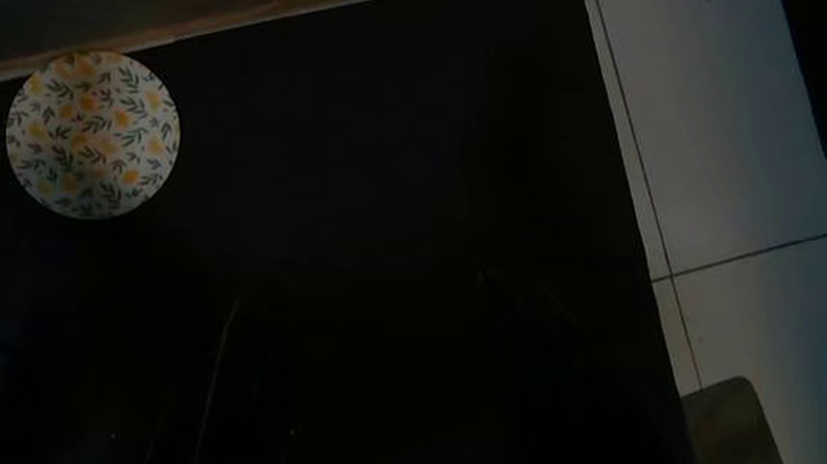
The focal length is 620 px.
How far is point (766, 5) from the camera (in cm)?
77.6
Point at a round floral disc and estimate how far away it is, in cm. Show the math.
Pixel: (93, 133)
Endpoints: (6, 135), (180, 135)
Size in pixels = 180 - 6 = 174 px
True size ~ 19.2 cm
Distance = focal length * true size / size in pixels = 620 * 19.2 / 174 = 68.4 cm
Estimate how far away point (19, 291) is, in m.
0.679
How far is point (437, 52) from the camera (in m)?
0.724
